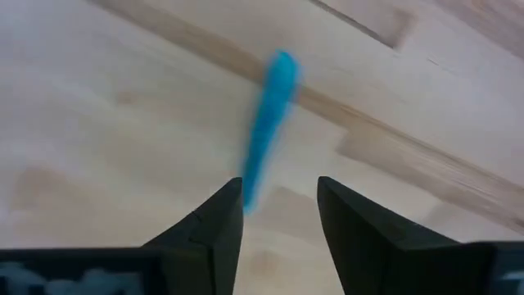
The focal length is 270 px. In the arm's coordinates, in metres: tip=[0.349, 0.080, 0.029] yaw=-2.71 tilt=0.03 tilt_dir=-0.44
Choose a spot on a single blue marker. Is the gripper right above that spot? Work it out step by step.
Single blue marker: pixel (266, 123)
Spot straight below the gripper: (281, 155)
Offset right in the image: about -0.008 m
Offset up in the image: about 0.018 m
Image right, in the arm's axes = (cos(yaw), sin(yaw)) = (cos(-2.71), sin(-2.71)) = (-0.908, -0.418)
Image up, in the arm's axes = (-sin(yaw), cos(yaw)) = (0.418, -0.908)
Move = offset right * image right + offset up * image up = -0.008 * (-0.908, -0.418) + 0.018 * (0.418, -0.908) = (0.015, -0.013) m
New position = tip + move = (0.349, 0.080) + (0.015, -0.013) = (0.364, 0.067) m
Length of the move = sqrt(0.015^2 + (-0.013)^2) = 0.01985 m
Lined up (within 0.02 m)? 0.01985 < 0.02, so yes
